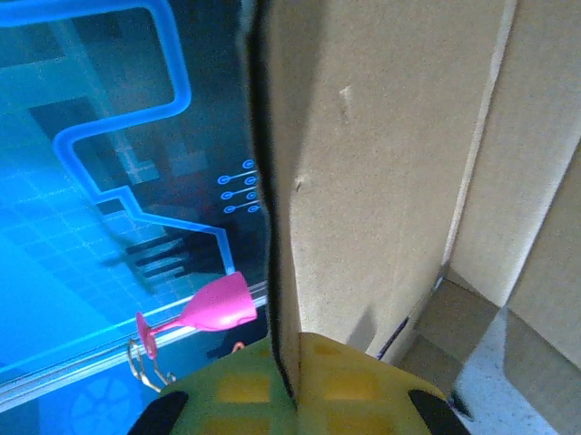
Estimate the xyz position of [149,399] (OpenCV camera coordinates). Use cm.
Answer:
(-29.8, 37.3, 73.5)

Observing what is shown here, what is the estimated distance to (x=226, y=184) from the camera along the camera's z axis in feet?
1.702

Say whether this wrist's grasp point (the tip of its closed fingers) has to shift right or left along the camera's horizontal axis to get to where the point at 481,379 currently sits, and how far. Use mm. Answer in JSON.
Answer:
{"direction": "right", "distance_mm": 161}

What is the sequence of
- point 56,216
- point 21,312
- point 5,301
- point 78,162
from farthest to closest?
point 21,312, point 5,301, point 56,216, point 78,162

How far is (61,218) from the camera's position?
44.4 centimetres

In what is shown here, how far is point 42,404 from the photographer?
71.8 centimetres

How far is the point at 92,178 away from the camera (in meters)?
0.414

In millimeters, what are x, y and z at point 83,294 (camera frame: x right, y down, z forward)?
(-349, 124, 592)

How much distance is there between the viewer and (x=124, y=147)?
39.9 cm

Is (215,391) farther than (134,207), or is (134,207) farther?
(134,207)

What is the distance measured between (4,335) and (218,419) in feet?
2.391

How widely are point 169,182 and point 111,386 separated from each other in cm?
53.3

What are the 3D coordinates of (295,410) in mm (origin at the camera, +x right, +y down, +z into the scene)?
(1, 33, 61)

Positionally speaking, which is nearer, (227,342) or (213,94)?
(213,94)

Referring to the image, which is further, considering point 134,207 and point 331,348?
point 134,207

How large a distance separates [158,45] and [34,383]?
0.744 metres

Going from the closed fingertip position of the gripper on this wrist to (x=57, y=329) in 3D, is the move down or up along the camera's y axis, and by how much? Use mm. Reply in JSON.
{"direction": "down", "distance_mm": 164}

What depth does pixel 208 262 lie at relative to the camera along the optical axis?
2.213 ft

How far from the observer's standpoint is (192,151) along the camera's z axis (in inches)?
17.43

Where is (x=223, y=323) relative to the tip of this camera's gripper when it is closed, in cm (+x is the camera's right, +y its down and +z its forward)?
(-10.8, 12.5, 46.2)

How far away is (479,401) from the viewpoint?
0.316m

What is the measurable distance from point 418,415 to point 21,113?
40.4 cm

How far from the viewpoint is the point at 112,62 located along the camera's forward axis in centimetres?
32.1

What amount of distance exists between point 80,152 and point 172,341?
1.777 feet

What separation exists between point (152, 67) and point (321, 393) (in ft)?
1.173

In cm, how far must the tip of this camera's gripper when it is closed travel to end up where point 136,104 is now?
35.1

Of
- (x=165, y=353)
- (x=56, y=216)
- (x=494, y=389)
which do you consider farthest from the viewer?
(x=165, y=353)
